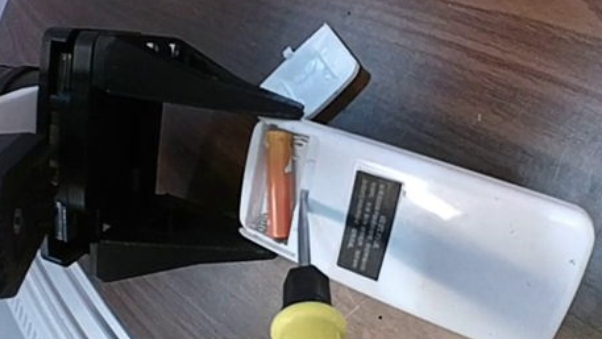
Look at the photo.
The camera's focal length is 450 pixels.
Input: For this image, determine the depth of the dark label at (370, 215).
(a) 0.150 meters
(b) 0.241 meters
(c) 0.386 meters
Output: a
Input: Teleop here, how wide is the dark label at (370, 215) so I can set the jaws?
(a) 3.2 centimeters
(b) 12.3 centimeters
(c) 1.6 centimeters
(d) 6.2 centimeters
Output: c
